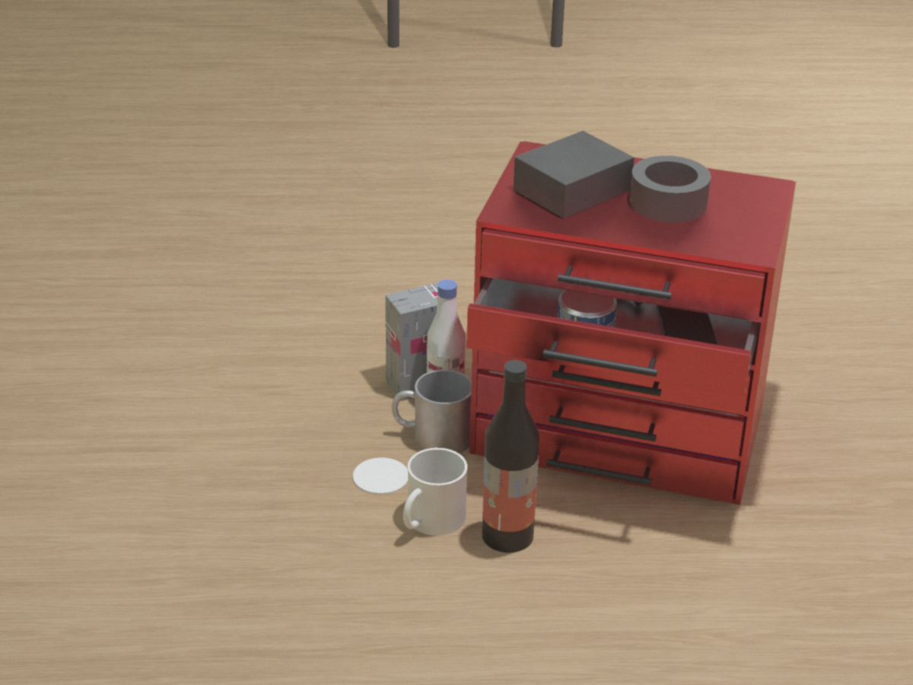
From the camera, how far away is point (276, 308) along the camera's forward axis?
9.510 feet

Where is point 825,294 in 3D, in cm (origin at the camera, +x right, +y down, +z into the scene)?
(66.5, -8.7, 297.1)

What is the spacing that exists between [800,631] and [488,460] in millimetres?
485

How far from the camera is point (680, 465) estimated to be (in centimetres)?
245.1

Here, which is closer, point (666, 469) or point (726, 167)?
point (666, 469)

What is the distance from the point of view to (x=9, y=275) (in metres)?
2.972

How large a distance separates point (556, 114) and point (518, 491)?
142.9 cm

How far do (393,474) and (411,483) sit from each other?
0.141 metres

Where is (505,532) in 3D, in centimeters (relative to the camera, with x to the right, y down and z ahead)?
(7.0, 27.1, 235.5)

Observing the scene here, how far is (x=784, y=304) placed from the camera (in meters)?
2.939

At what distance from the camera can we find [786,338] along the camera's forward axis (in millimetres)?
2850

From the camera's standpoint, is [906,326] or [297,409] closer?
[297,409]

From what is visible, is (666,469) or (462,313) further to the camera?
(462,313)

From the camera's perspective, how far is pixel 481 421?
8.234 feet

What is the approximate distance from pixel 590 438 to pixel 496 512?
21.8 cm

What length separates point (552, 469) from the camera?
8.325 feet

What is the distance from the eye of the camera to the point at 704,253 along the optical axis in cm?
226.9
